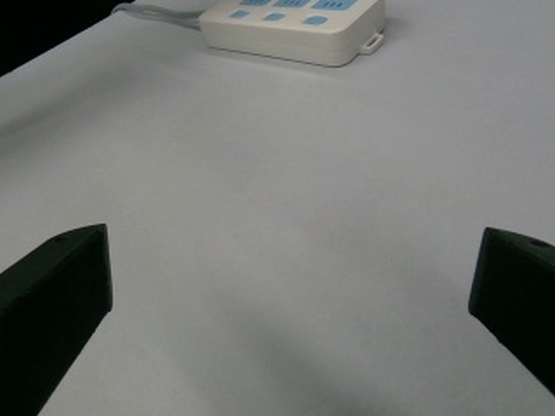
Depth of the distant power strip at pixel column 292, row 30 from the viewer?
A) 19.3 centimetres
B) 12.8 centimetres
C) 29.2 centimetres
C
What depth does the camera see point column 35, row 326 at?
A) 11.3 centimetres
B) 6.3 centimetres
B
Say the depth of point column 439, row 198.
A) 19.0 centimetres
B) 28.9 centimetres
A
